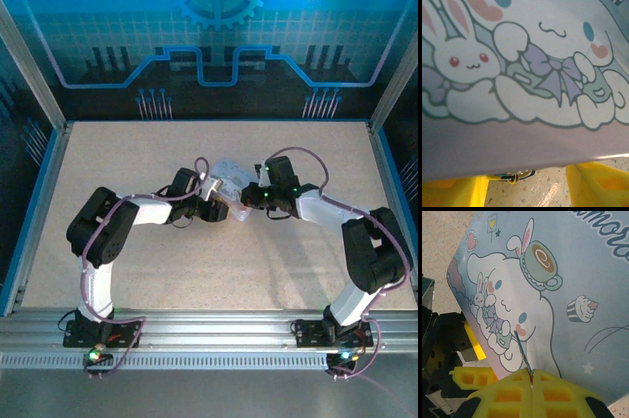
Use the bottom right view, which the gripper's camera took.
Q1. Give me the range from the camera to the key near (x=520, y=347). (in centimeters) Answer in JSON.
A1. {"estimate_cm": 11.0}

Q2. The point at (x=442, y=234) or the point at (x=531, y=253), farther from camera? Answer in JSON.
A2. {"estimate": "point at (x=442, y=234)"}

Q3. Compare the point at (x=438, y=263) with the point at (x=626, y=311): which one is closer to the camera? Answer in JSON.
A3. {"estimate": "point at (x=626, y=311)"}

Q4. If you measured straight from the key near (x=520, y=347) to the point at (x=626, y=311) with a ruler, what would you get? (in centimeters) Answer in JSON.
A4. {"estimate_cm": 6.4}

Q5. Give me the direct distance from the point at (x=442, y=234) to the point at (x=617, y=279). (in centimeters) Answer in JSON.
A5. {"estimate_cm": 37.3}

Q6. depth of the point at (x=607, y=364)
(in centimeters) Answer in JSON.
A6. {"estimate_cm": 7.8}

